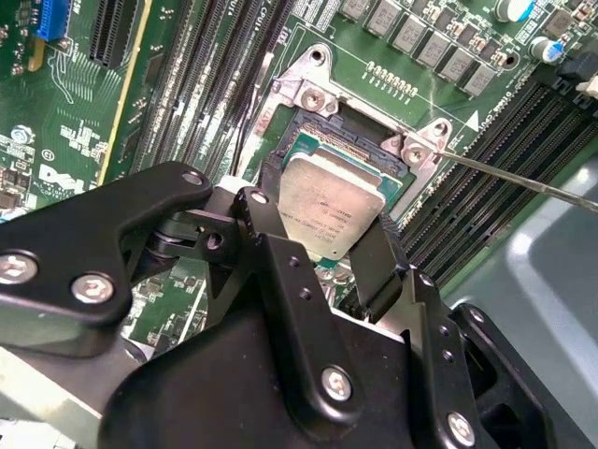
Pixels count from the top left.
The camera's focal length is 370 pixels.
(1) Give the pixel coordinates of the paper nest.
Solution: I don't see the paper nest anywhere in the frame.
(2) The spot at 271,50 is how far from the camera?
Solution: Estimated at 0.131 m.
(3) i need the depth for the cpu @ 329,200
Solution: It's 0.147 m away.
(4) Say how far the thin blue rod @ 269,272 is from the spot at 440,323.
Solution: There isn't a thin blue rod in this view.
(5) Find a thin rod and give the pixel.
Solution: 522,183
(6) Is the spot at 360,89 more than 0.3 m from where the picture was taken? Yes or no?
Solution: no
